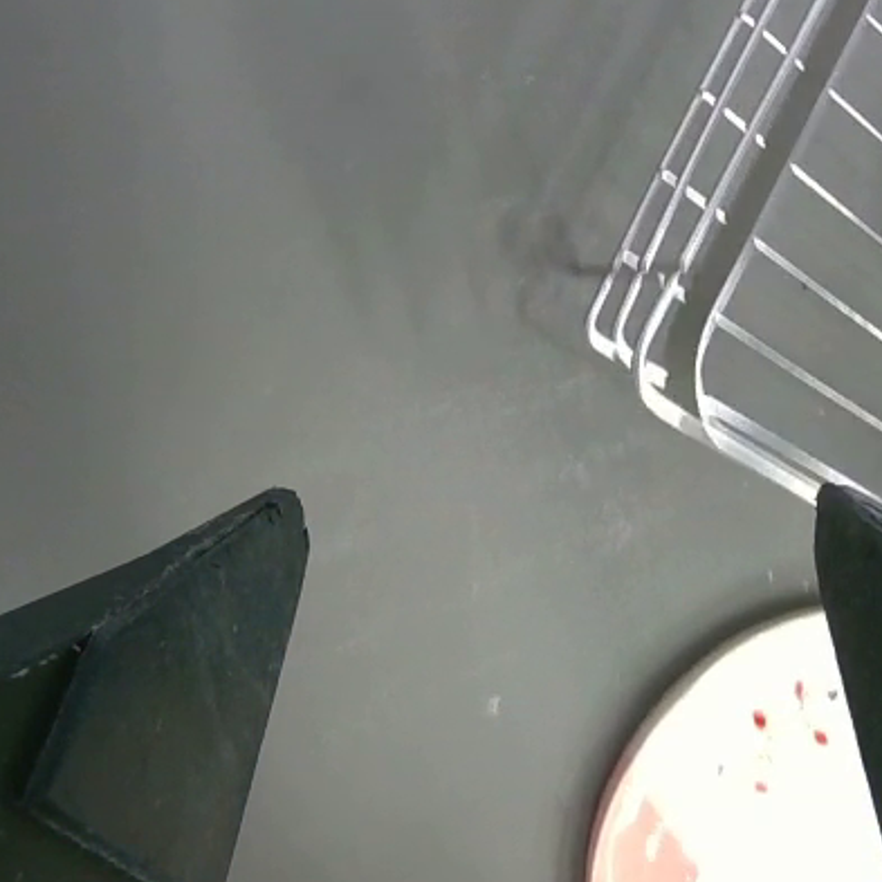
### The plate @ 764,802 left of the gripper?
Nope

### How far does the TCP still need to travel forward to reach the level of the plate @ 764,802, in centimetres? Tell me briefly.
Approximately 3.3 centimetres.

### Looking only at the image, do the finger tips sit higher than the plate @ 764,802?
Yep.

